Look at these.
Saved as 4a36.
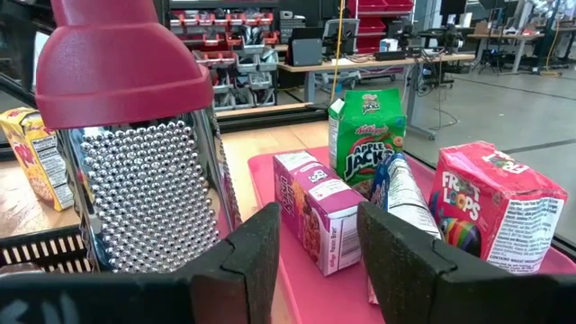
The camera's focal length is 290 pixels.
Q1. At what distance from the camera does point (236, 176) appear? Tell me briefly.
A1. Looks like 464 mm.

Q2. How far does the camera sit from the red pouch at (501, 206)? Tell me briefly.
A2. Somewhere near 171 mm.

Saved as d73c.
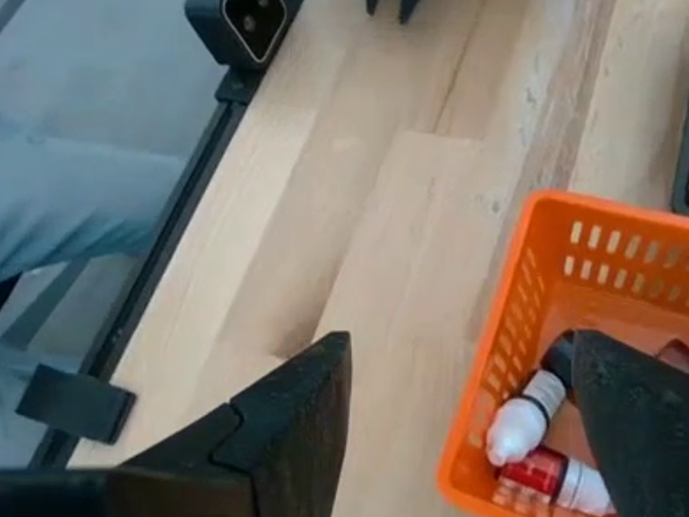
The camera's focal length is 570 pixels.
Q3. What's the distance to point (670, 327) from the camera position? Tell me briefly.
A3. Roughly 217 mm from the viewpoint.

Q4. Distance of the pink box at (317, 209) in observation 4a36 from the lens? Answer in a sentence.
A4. The depth is 246 mm.

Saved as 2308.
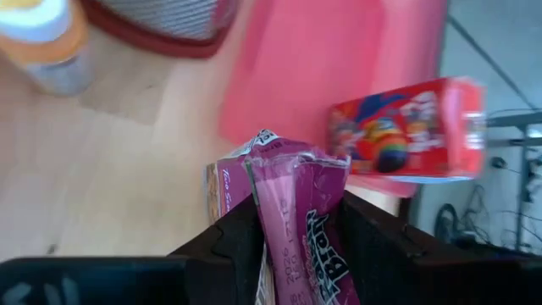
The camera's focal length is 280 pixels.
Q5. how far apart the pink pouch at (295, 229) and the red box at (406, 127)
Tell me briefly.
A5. Roughly 180 mm.

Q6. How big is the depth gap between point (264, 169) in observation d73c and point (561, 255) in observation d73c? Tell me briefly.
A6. 91 mm behind.

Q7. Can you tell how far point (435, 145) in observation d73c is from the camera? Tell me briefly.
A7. Roughly 288 mm.

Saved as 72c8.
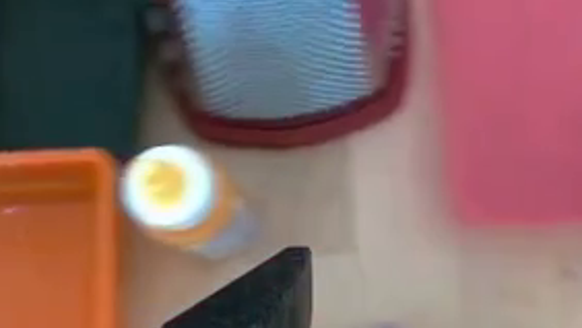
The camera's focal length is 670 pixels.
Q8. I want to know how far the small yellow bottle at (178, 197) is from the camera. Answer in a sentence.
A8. I'd say 230 mm.

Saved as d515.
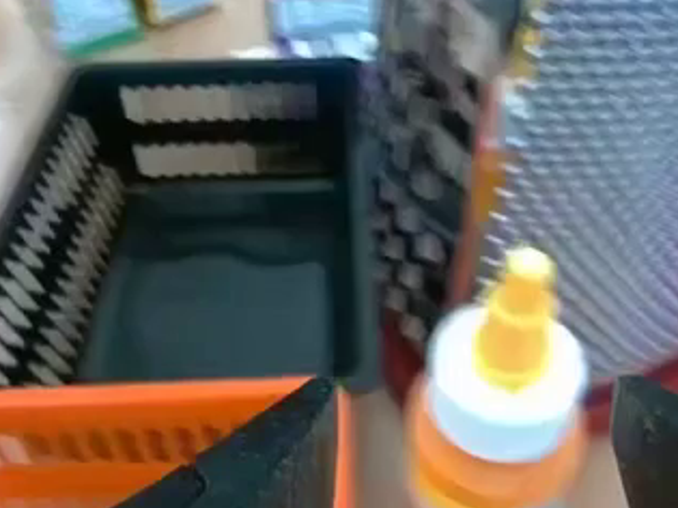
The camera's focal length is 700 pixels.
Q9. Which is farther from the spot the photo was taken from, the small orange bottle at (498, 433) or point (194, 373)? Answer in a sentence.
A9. It's point (194, 373).

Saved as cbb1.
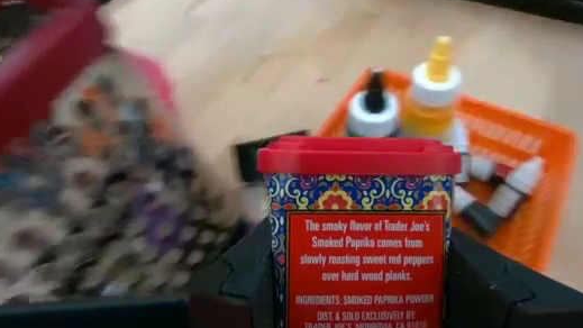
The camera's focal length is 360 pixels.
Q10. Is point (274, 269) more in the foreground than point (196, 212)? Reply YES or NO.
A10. YES

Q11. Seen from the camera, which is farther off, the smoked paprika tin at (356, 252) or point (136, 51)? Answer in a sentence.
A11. That's point (136, 51).

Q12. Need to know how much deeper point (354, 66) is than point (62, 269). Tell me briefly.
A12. 233 mm more distance.

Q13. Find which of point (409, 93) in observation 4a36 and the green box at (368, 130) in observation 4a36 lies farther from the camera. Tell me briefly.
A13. Point (409, 93) in observation 4a36, by depth.

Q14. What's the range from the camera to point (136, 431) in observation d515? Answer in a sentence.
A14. That's 172 mm.

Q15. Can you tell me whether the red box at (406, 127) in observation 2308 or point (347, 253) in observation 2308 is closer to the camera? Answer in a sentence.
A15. The closer one is point (347, 253) in observation 2308.

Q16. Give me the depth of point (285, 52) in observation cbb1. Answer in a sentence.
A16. Its depth is about 397 mm.

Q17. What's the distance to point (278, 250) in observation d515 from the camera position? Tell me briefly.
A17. Somewhere near 278 mm.

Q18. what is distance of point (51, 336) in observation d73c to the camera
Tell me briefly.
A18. 1147 mm from the camera.

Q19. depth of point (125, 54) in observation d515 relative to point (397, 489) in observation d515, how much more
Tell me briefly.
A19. Around 185 mm deeper.

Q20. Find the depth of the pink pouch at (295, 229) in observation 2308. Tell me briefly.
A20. Somewhere near 80 mm.

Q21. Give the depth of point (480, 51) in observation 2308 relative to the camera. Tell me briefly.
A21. Depth: 2225 mm.

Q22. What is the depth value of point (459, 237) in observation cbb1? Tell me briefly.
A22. Approximately 83 mm.

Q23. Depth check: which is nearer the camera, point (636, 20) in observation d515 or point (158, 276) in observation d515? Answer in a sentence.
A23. Point (636, 20) in observation d515 is the nearer one.

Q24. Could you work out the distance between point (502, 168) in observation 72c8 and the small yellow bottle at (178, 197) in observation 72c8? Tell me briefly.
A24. 165 mm

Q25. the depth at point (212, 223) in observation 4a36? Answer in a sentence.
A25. It's roughly 170 mm from the lens.

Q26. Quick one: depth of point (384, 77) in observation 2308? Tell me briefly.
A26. 347 mm or so.

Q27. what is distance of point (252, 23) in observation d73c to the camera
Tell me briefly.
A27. Roughly 317 mm.

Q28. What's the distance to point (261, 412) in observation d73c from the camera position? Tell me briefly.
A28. Roughly 72 mm from the viewpoint.

